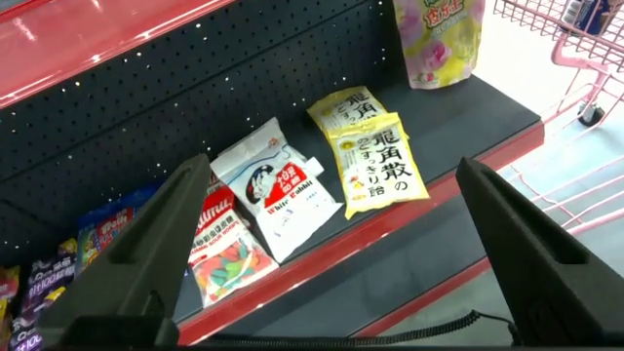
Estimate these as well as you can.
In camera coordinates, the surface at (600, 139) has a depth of 99.6 cm.
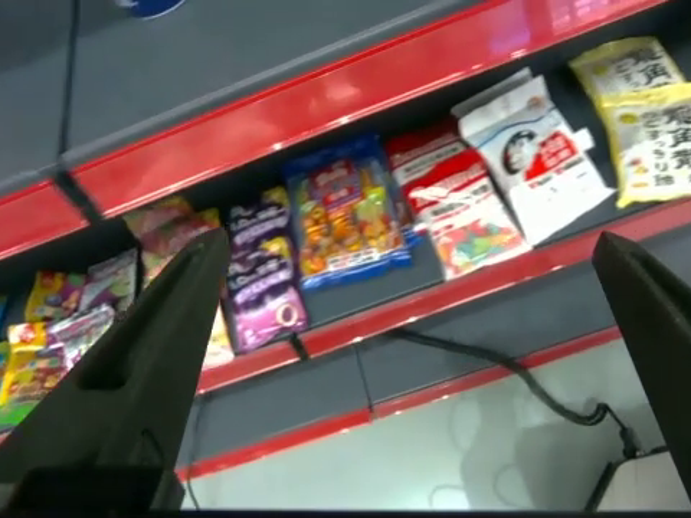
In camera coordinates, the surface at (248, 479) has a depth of 109.5 cm.
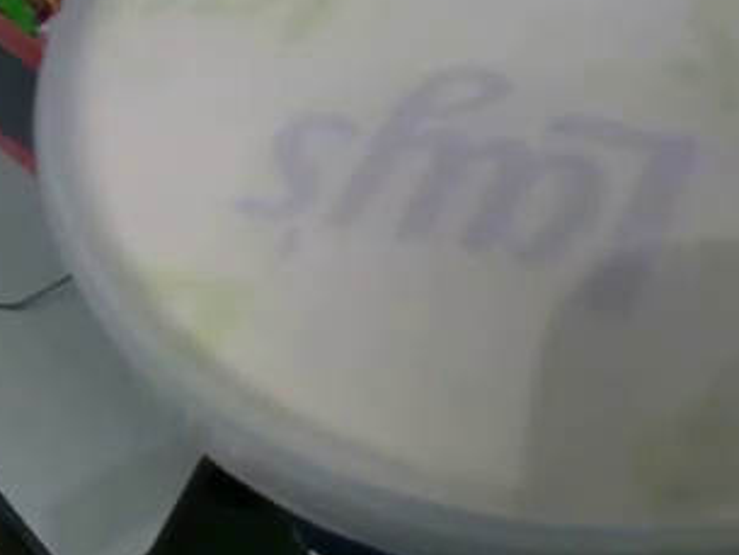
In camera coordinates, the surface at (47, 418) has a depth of 136.2 cm.
